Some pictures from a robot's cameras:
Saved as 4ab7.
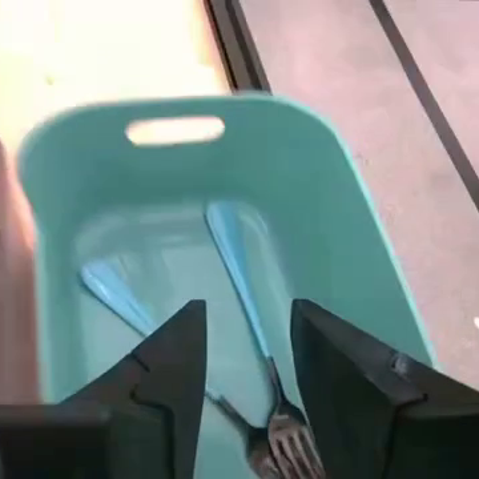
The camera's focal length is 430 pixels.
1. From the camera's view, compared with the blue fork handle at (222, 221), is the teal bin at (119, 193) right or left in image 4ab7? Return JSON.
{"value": "left"}
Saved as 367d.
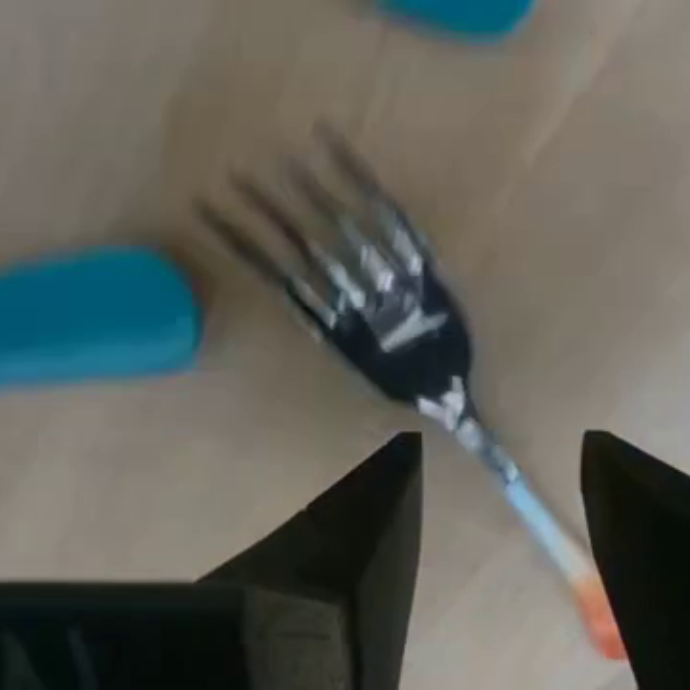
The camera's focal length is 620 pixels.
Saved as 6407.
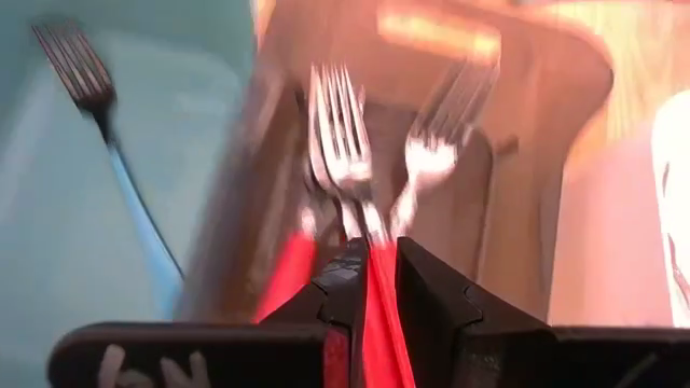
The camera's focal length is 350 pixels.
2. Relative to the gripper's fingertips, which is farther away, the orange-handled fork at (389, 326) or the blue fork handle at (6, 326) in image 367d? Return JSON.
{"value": "blue fork handle"}
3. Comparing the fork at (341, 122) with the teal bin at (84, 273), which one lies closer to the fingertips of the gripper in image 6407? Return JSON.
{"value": "fork"}
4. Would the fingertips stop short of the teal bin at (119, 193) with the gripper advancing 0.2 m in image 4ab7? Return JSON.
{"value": false}
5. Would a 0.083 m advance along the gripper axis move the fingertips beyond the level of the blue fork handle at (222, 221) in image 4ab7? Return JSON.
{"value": false}
